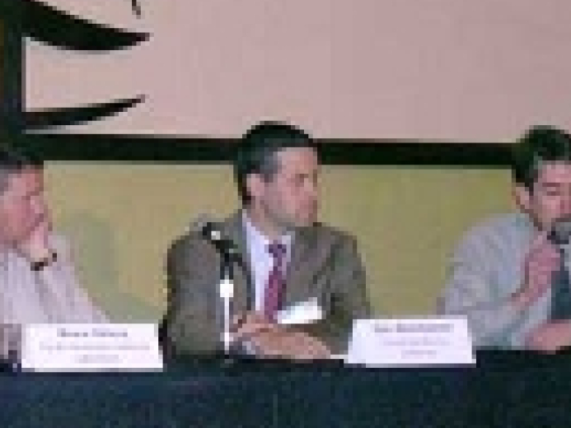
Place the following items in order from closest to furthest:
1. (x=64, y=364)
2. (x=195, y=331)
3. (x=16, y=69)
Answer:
1. (x=64, y=364)
2. (x=195, y=331)
3. (x=16, y=69)

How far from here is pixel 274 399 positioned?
25.7 feet

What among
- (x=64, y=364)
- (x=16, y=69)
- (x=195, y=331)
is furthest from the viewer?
(x=16, y=69)

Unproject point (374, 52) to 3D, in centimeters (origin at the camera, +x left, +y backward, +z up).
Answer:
(-24, -1263, 43)

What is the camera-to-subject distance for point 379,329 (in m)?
8.22

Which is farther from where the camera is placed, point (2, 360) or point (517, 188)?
point (517, 188)

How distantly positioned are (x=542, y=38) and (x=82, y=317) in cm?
321

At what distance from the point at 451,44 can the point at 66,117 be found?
1418mm

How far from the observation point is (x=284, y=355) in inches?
352

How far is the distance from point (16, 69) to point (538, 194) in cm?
171

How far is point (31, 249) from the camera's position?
9.92 meters

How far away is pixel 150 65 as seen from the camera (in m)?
12.1

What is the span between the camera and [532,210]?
10.6 meters

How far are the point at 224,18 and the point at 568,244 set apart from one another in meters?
2.15

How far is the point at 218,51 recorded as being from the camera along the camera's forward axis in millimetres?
12279

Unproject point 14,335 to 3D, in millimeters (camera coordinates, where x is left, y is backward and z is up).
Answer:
(501, -8825, -225)

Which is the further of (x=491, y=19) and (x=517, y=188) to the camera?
(x=491, y=19)

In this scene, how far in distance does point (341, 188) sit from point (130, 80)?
0.80 m

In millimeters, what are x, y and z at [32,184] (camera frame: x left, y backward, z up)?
(519, -9800, 60)

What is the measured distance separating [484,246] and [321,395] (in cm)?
267

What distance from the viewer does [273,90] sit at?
12.4 m

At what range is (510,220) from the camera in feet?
35.3

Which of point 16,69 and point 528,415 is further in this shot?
point 16,69
